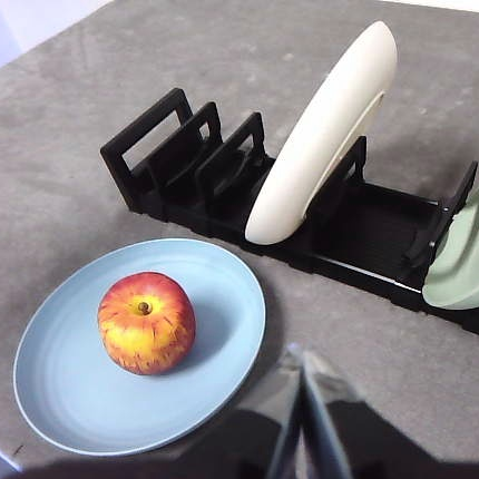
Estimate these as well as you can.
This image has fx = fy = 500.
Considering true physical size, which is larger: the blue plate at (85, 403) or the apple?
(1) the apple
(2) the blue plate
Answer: 2
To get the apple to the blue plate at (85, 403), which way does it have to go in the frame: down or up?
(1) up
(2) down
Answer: 2
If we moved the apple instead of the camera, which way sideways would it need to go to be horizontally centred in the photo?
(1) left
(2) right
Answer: 2
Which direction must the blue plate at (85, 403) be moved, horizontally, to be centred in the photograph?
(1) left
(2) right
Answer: 2
